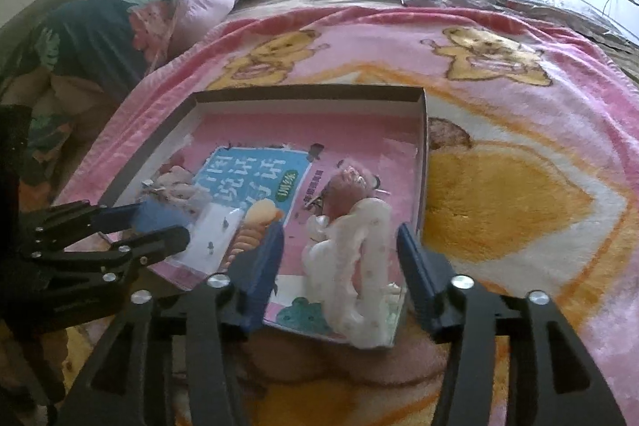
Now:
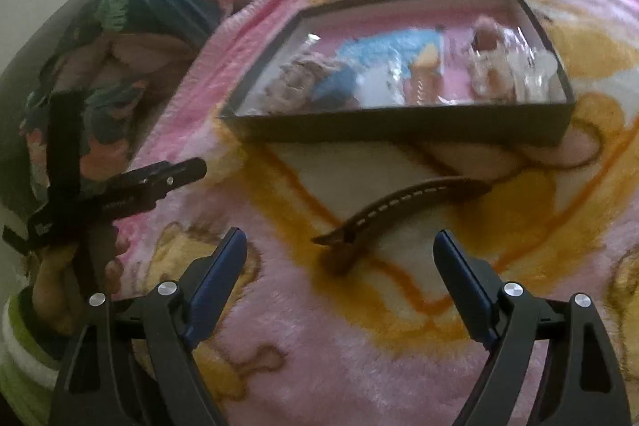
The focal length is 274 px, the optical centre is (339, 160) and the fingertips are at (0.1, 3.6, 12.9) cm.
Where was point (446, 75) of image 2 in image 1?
[287, 231]
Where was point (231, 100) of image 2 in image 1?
[111, 190]
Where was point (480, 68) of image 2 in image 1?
[311, 246]
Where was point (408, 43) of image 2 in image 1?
[269, 171]
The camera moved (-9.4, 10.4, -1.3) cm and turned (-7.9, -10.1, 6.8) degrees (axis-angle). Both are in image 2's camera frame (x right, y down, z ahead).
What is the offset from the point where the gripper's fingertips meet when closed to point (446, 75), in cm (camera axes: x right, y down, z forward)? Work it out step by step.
Match in image 1: (287, 231)
Lens distortion: too large to triangulate
Estimated depth ≈ 22.2 cm
Right of the camera ≈ 9.5 cm
Down from the camera ≈ -7.5 cm
From the fingertips = (right, down, depth) − fingertips = (9.5, -7.5, 22.2) − (0.1, 3.6, 12.9) = (9.4, -11.1, 9.3) cm
Between the fingers? no
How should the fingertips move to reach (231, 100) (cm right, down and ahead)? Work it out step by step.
Match in image 1: (111, 190)
Lens distortion: too large to triangulate
Estimated depth ≈ 26.8 cm
Right of the camera ≈ -11.4 cm
Down from the camera ≈ -6.4 cm
From the fingertips = (right, down, depth) − fingertips = (-11.4, -6.4, 26.8) − (0.1, 3.6, 12.9) = (-11.5, -10.0, 13.9) cm
Between the fingers? no
